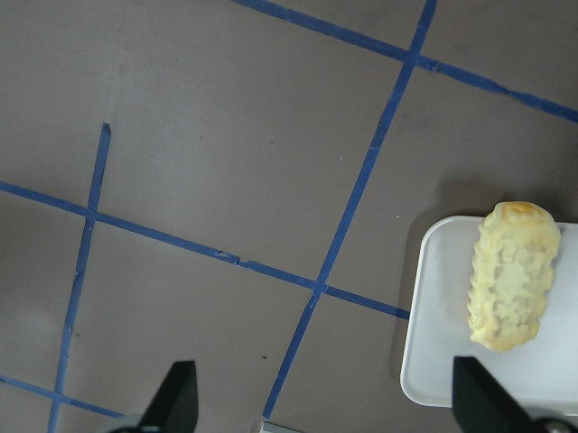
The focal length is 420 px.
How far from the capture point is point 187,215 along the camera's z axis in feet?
1.375

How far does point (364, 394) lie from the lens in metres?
0.474

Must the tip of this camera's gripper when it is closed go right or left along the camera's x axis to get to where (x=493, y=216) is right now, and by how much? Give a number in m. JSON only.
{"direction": "right", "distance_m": 0.164}

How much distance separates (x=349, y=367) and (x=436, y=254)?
0.159 m

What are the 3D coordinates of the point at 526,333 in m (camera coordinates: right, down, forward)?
(0.222, 0.110, 0.394)

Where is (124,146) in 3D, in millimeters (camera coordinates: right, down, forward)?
(-159, -67, 401)

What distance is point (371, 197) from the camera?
0.404 m

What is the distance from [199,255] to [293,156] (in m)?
0.142

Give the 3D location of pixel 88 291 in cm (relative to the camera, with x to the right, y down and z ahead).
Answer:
(-21.7, 8.1, 45.2)

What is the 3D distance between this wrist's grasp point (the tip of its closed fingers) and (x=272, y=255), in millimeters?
270

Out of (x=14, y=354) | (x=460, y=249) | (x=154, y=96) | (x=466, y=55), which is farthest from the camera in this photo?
(x=14, y=354)

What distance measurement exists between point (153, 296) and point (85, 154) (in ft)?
0.525

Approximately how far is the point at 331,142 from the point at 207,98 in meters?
0.121

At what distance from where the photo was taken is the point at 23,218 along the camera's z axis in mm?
430

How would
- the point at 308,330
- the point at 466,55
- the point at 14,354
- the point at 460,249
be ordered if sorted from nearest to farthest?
the point at 466,55 < the point at 460,249 < the point at 308,330 < the point at 14,354

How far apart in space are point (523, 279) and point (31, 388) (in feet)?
1.805

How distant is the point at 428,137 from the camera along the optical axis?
1.262ft

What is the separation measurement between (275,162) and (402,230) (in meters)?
0.141

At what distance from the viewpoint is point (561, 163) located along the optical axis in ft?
1.267

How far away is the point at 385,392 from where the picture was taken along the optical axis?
0.472 meters

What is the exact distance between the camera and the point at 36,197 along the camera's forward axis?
42.2 centimetres

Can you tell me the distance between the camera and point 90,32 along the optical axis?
0.370 m

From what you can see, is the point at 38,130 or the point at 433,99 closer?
the point at 433,99

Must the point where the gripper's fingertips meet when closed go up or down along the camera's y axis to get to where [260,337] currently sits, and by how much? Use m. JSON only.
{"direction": "down", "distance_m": 0.075}

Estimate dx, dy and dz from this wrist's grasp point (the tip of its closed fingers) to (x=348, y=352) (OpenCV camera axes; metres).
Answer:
(0.051, 0.091, 0.298)

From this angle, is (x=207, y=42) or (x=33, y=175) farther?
(x=33, y=175)
